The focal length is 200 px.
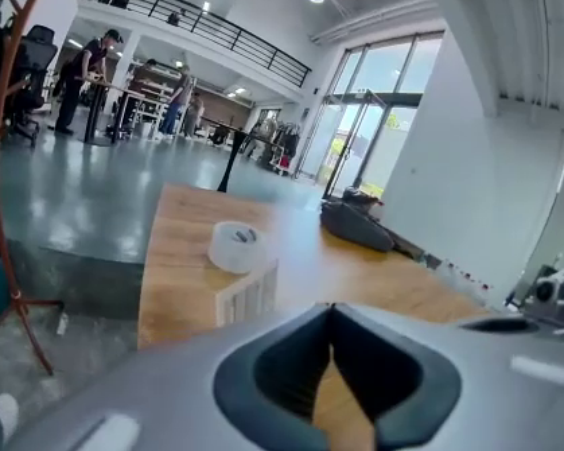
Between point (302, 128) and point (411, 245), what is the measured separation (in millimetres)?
4195

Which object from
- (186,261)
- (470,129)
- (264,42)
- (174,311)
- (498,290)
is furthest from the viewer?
(264,42)

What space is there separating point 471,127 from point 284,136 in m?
4.39

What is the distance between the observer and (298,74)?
5.19 meters

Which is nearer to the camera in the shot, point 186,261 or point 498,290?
point 186,261

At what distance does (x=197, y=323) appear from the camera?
0.887ft

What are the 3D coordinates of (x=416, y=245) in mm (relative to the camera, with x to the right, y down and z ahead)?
(1889, 331, 2490)

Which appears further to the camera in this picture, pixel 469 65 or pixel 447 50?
pixel 447 50

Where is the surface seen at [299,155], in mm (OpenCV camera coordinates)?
(423, -1836, 5118)

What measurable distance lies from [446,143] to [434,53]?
2.26m

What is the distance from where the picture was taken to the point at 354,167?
3878 mm

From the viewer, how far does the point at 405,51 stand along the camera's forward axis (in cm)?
291.6

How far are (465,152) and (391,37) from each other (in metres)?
3.61

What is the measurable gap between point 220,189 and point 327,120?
4.02 metres

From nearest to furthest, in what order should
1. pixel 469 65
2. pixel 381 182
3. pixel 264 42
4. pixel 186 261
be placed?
pixel 186 261, pixel 469 65, pixel 381 182, pixel 264 42

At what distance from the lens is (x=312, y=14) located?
400.1 centimetres

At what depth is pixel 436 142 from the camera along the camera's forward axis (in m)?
2.31

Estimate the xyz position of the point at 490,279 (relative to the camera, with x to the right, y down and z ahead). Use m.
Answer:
(2.334, 0.715, 1.568)

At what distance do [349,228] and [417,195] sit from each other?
2511mm

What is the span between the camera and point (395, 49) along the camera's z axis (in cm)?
314.9

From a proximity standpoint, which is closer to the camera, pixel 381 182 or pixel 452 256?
pixel 452 256

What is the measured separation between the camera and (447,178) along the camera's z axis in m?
2.17

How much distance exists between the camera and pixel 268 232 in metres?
0.63
